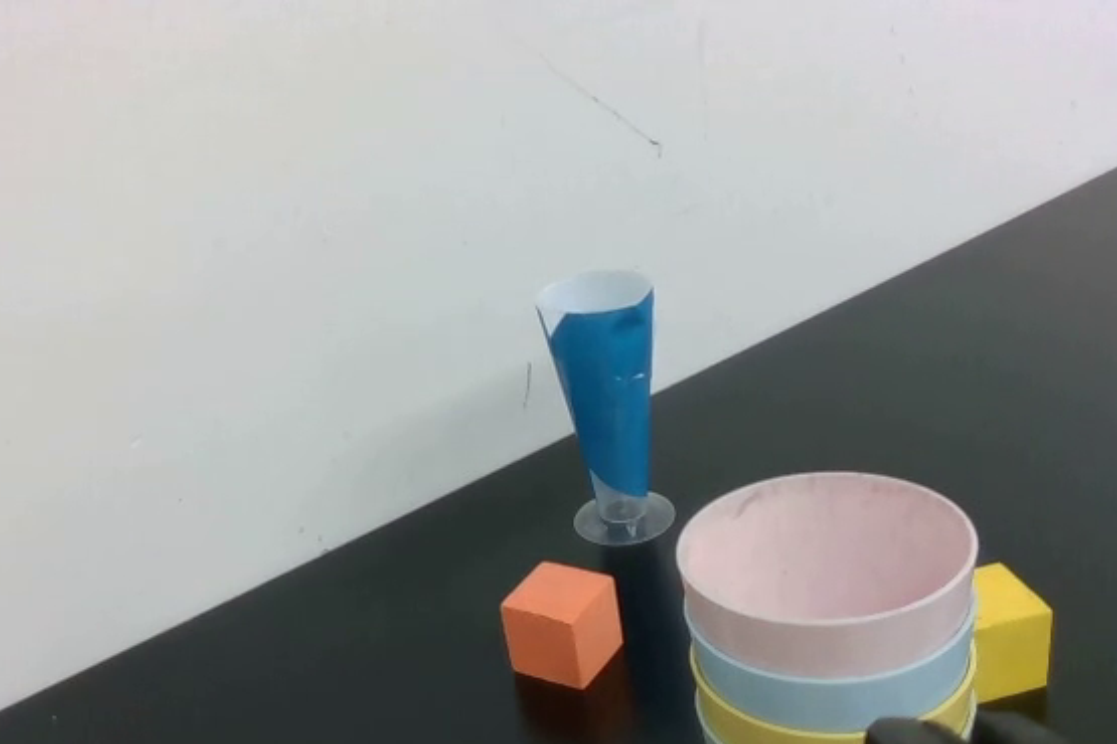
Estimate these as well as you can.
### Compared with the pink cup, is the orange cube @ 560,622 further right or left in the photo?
left

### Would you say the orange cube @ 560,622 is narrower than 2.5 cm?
no

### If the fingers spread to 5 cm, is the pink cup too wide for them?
yes

